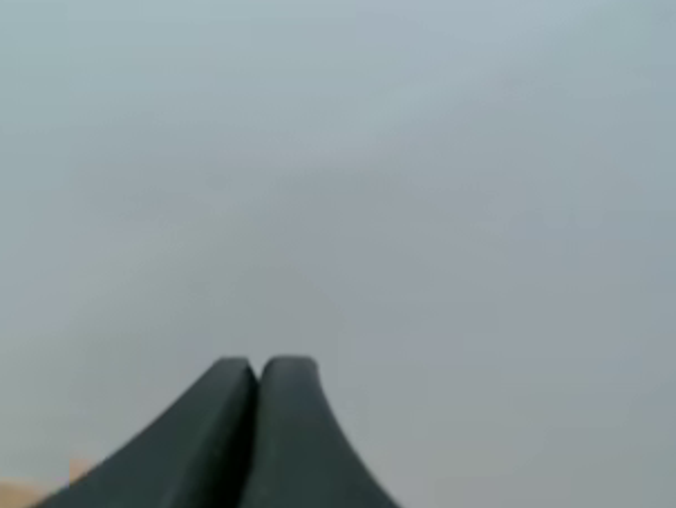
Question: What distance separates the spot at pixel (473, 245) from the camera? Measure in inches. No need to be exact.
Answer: Approximately 21 in.

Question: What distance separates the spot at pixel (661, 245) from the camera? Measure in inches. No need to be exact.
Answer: Approximately 20 in.

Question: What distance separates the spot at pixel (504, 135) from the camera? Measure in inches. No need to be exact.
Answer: Approximately 20 in.

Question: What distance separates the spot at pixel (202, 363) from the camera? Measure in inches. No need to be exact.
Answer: Approximately 23 in.

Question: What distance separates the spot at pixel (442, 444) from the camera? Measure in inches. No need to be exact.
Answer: Approximately 23 in.

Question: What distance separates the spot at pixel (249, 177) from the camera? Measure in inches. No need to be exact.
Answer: Approximately 21 in.

